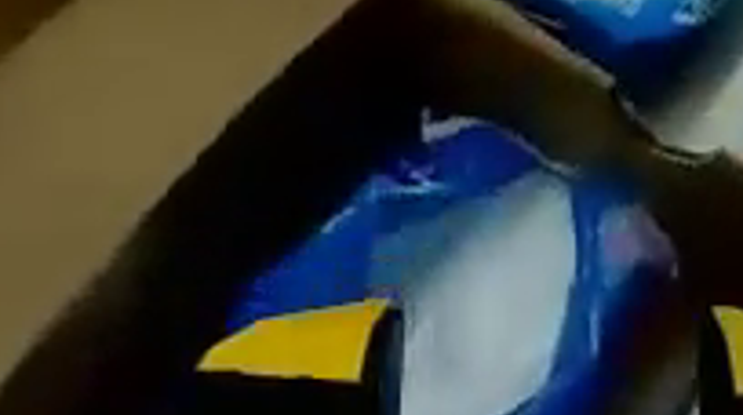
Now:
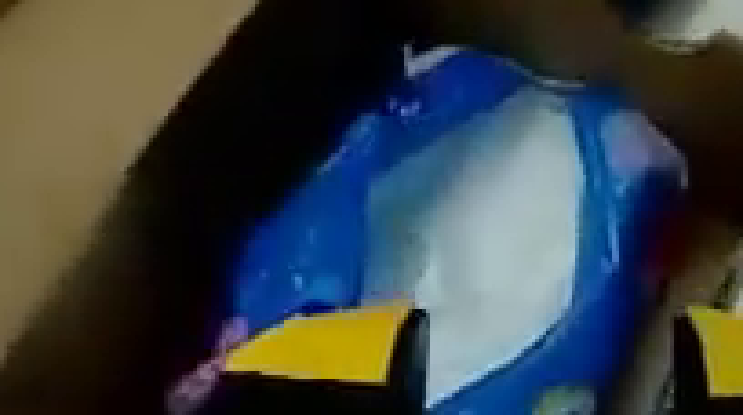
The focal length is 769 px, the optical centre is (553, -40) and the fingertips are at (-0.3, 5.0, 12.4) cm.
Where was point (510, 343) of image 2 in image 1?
[485, 411]
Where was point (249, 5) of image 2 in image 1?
[276, 69]
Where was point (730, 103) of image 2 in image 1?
[725, 214]
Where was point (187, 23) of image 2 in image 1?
[216, 70]
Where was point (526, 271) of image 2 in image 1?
[509, 346]
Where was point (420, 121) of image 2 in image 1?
[429, 190]
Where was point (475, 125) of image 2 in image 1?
[479, 203]
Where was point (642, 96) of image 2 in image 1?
[644, 192]
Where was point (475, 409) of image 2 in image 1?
out of view
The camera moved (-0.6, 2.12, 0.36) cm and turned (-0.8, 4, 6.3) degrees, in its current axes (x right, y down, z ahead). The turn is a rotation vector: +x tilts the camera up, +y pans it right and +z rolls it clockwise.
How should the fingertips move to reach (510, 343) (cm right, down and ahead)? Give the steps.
Match in image 1: (485, 411)
Lens distortion: too large to triangulate
Depth by eye ≈ 15.8 cm
Right of the camera ≈ -1.0 cm
Down from the camera ≈ 8.6 cm
Offset = (right, down, depth) − fingertips = (-1.0, 8.6, 15.8) − (-0.3, 5.0, 12.4) = (-0.7, 3.6, 3.4) cm
Is that point where the fingertips would close? no
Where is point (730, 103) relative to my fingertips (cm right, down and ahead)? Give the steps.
Match in image 1: (725, 214)
Lens distortion: too large to triangulate
Depth by eye ≈ 17.7 cm
Right of the camera ≈ 4.2 cm
Down from the camera ≈ 3.4 cm
Offset = (right, down, depth) − fingertips = (4.2, 3.4, 17.7) − (-0.3, 5.0, 12.4) = (4.5, -1.6, 5.3) cm
Is that point where the fingertips would close? no
